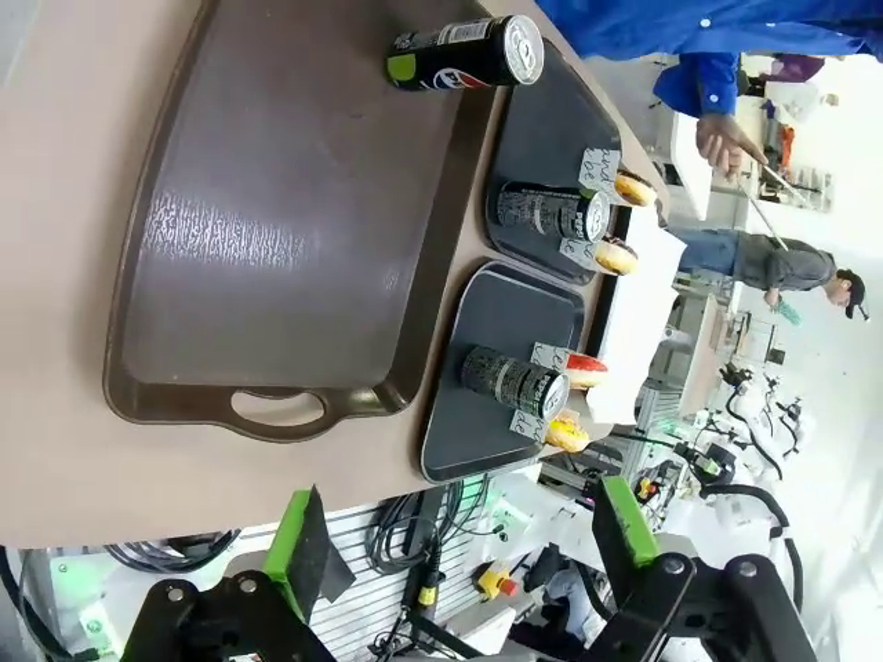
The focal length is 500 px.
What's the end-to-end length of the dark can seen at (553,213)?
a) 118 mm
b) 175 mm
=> a
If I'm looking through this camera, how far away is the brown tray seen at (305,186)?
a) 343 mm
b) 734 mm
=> a
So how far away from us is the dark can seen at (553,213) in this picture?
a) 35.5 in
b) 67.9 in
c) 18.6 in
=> c
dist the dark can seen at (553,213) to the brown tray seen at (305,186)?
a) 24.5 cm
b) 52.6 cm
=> a
